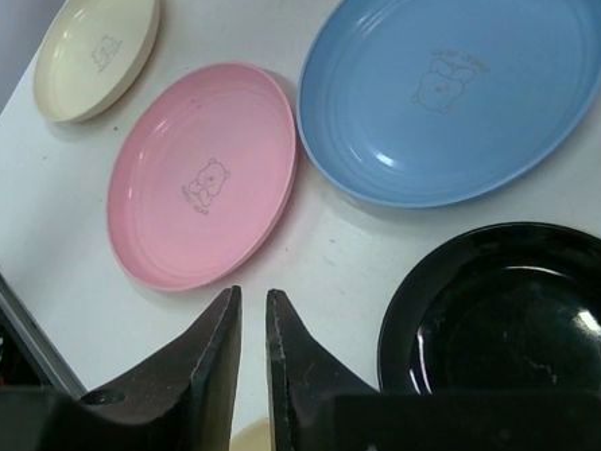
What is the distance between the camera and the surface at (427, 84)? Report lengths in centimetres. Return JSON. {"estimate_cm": 36.6}
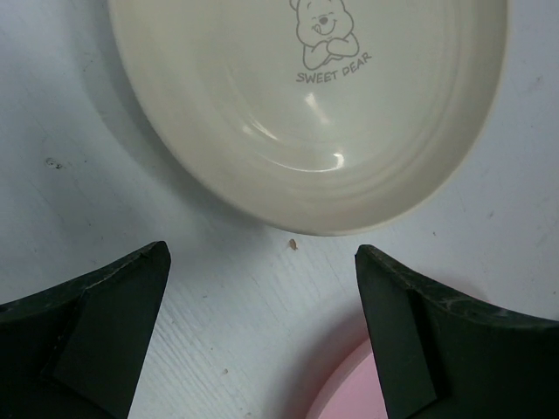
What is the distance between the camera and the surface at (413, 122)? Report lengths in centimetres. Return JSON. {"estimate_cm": 20.2}
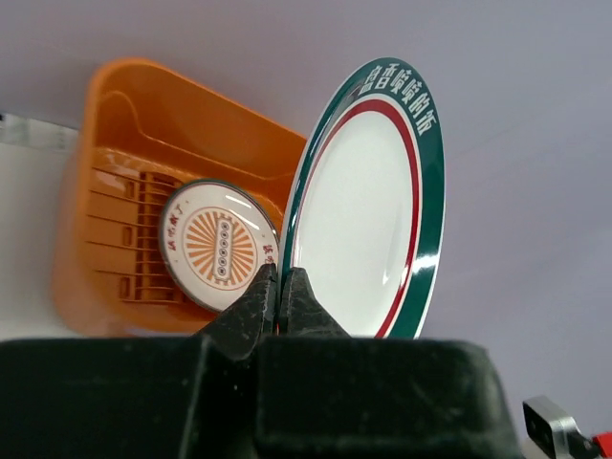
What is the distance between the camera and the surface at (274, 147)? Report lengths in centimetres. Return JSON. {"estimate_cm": 53.9}
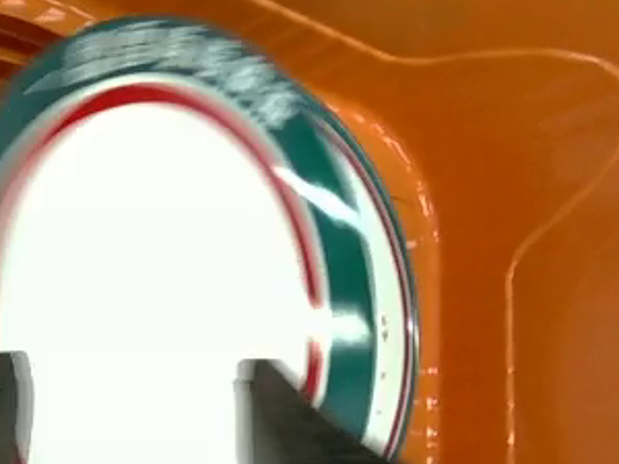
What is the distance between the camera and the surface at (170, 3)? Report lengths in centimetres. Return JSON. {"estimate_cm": 29.6}
